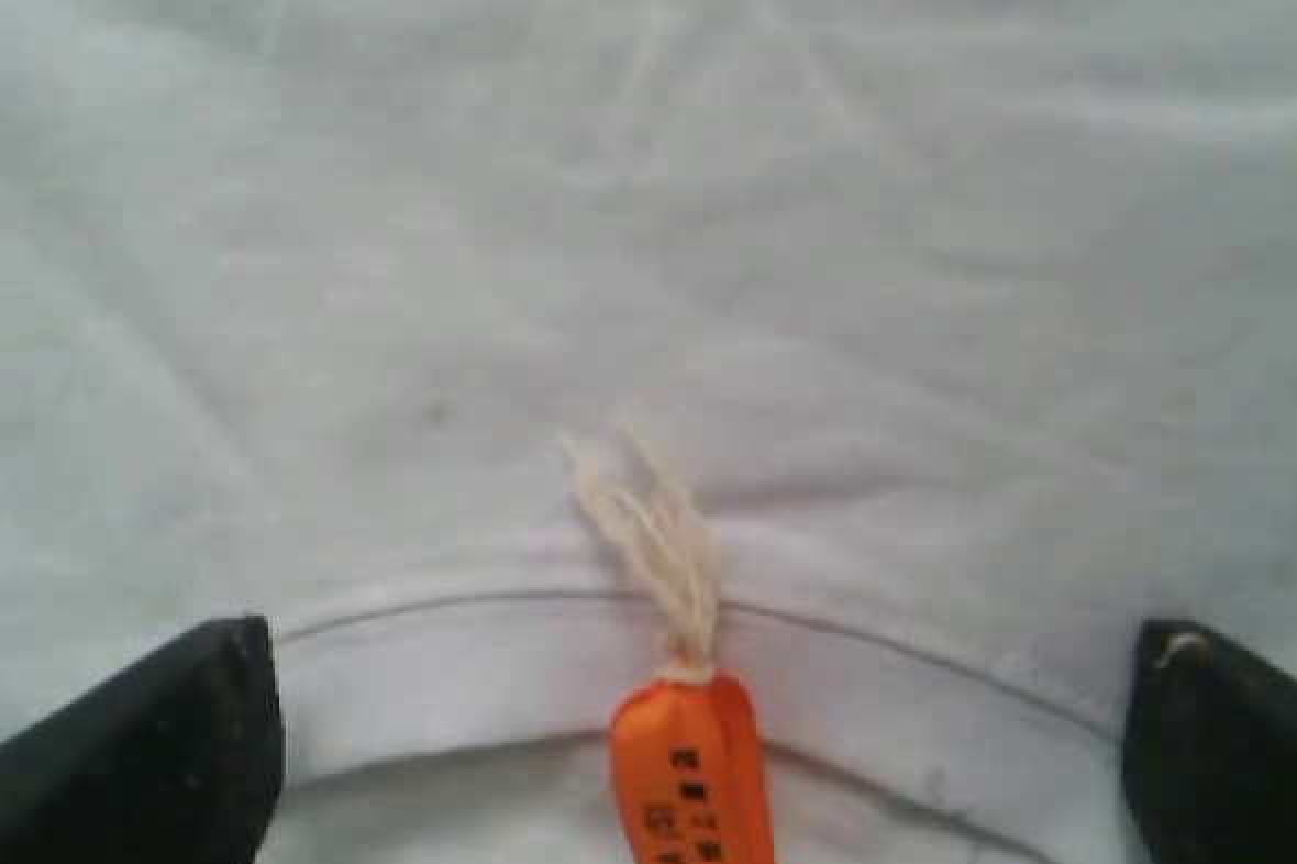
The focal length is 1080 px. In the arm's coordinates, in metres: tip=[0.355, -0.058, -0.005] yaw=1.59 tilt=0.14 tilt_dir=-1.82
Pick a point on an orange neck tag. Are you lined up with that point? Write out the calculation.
Orange neck tag: pixel (700, 827)
Where the gripper would land: (714, 696)
Gap right in the image ≈ -0.001 m
Gap up in the image ≈ -0.014 m
Image right, in the arm's axes = (cos(yaw), sin(yaw)) = (cos(1.59), sin(1.59)) = (-0.019, 1.000)
Image up, in the arm's axes = (-sin(yaw), cos(yaw)) = (-1.000, -0.019)
Move = gap right × image right + gap up × image up = -0.001 × (-0.019, 1.000) + (-0.014) × (-1.000, -0.019) = (0.014, -0.001) m
Target = tip + move = (0.355, -0.058) + (0.014, -0.001) = (0.369, -0.059) m
Distance to move = √(0.014² + (-0.001)²) = 0.014 m
Lined up (within 0.02 m)? 0.014 < 0.02, so yes
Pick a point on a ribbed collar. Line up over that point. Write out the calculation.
Ribbed collar: pixel (442, 667)
Where the gripper would land: (714, 696)
Gap right in the image ≈ -0.036 m
Gap up in the image ≈ -0.006 m, ignoring height (the point only appears above the landing spot because of the viewpoint)
Image right, in the arm's axes = (cos(yaw), sin(yaw)) = (cos(1.59), sin(1.59)) = (-0.019, 1.000)
Image up, in the arm's axes = (-sin(yaw), cos(yaw)) = (-1.000, -0.019)
Move = gap right × image right + gap up × image up = -0.036 × (-0.019, 1.000) + (-0.006) × (-1.000, -0.019) = (0.007, -0.036) m
Target = tip + move = (0.355, -0.058) + (0.007, -0.036) = (0.362, -0.094) m
Distance to move = √(0.007² + (-0.036)²) = 0.037 m
Already lined up (within 0.02 m)? 0.037 ≥ 0.02, so no
